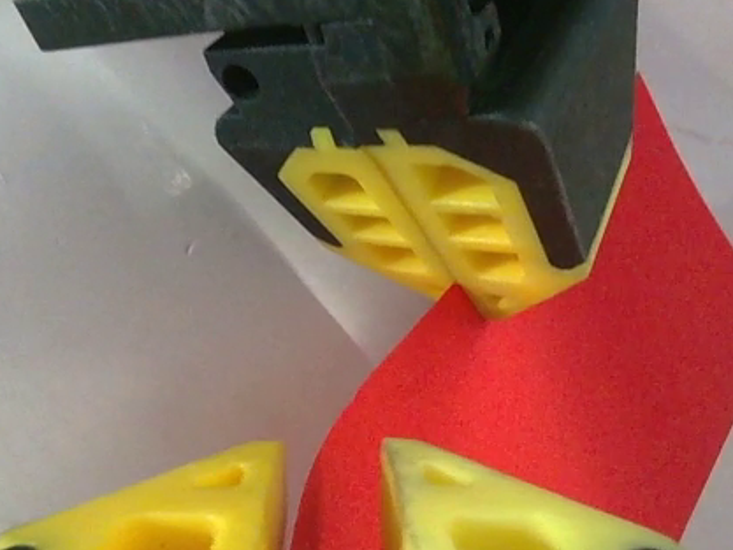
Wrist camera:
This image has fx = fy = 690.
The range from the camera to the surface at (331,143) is 9.8 centimetres.
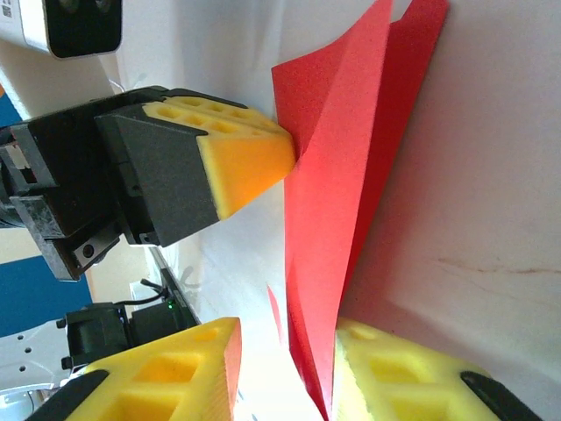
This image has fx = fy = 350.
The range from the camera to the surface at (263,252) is 20.9 centimetres.
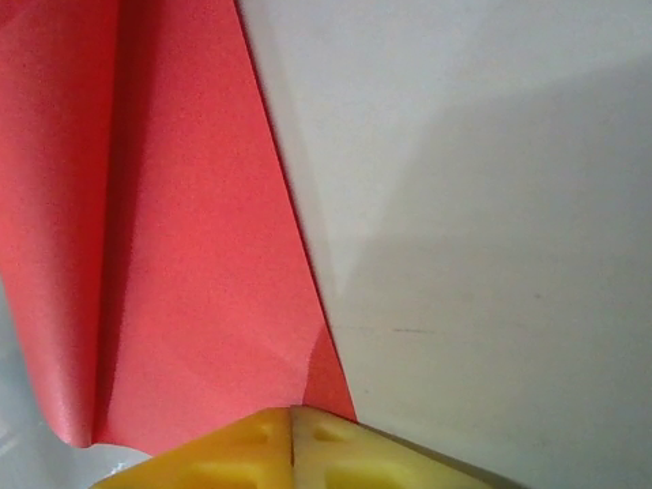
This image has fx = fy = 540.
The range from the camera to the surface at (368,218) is 6.8 centimetres.
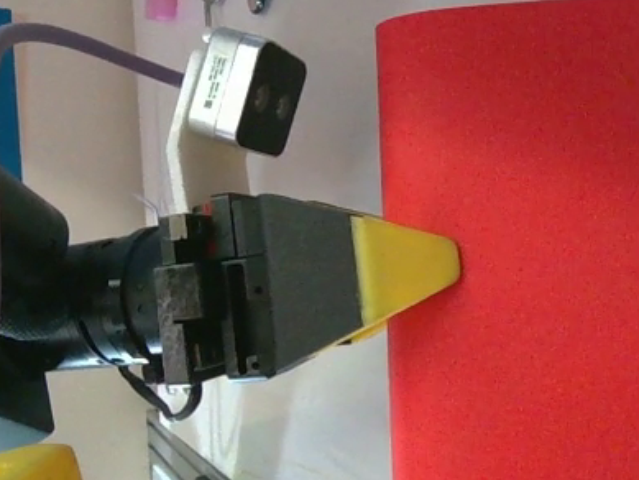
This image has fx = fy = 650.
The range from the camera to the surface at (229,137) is 24.5 centimetres.
